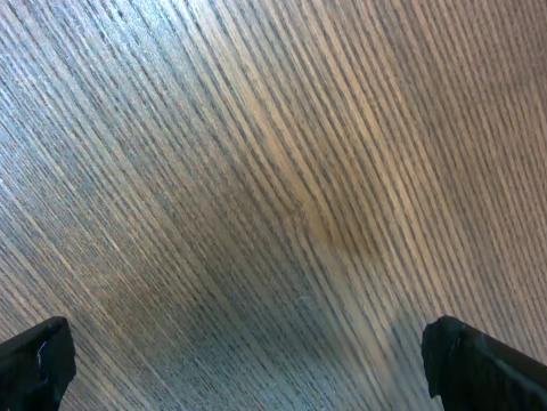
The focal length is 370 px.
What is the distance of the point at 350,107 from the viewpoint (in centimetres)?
10.6

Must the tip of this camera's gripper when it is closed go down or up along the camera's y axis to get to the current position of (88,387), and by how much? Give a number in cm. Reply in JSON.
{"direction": "down", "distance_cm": 2.2}

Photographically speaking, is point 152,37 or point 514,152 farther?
point 514,152

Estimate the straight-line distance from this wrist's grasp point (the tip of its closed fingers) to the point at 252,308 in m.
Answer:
0.019

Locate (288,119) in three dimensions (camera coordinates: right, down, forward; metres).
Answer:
(0.004, -0.024, 0.104)

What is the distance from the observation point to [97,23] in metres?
0.092

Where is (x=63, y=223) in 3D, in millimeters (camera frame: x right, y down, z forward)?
(-59, 5, 100)

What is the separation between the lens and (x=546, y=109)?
0.375 ft

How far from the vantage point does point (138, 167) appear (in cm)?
10.0

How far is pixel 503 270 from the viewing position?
12.4cm

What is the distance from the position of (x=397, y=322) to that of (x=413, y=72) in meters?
0.078

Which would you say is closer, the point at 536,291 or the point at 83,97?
the point at 83,97

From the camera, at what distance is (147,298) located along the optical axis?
10.8cm

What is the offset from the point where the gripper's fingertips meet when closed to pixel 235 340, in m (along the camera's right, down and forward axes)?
(-0.006, 0.008, 0.020)

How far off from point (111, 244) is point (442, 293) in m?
0.105

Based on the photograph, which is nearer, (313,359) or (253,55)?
(253,55)

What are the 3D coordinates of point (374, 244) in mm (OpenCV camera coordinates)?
(31, 12, 115)

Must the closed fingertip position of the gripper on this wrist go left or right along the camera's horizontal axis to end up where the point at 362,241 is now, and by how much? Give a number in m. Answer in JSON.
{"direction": "right", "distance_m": 0.033}

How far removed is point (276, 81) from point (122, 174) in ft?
0.161

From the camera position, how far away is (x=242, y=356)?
11.6 centimetres

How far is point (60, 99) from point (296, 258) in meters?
0.079

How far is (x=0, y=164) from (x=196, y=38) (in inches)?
2.45

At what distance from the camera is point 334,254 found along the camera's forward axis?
11.4cm

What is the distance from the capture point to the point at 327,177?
0.109 metres

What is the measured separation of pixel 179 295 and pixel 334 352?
54 millimetres
